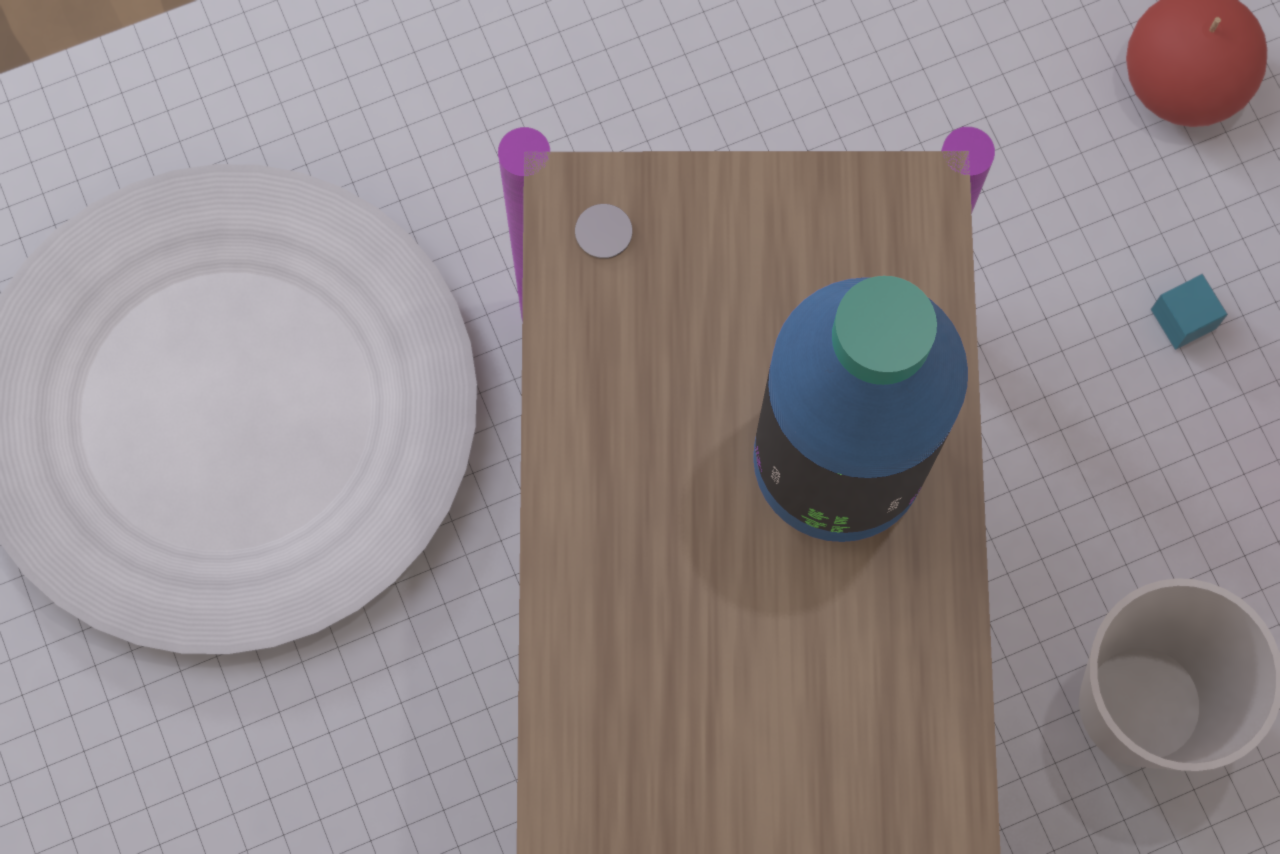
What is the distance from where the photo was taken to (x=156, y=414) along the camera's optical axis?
40.35 inches

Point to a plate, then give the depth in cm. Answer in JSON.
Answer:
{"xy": [228, 408], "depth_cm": 102.6}

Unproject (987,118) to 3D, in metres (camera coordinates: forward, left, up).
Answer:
(1.070, -0.163, 0.145)

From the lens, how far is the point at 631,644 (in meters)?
0.81

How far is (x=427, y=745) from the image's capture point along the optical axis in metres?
0.99

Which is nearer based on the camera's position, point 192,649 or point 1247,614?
point 1247,614

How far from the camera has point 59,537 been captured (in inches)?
39.42

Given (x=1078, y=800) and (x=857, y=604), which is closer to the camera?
(x=857, y=604)

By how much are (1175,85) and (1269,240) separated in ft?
0.29

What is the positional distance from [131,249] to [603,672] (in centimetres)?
36.2

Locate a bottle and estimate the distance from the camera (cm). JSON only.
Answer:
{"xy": [857, 406], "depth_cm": 69.5}

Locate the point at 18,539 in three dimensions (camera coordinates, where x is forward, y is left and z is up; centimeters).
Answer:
(99.8, 27.2, -4.9)

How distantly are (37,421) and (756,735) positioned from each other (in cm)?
39.5

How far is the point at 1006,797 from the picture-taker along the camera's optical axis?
0.98 metres

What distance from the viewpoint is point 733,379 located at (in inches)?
32.76

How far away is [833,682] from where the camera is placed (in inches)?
31.59

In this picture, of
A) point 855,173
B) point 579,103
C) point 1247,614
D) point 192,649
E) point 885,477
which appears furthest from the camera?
point 579,103

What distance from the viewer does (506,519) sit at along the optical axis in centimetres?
101.7

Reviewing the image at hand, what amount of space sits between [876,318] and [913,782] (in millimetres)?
197
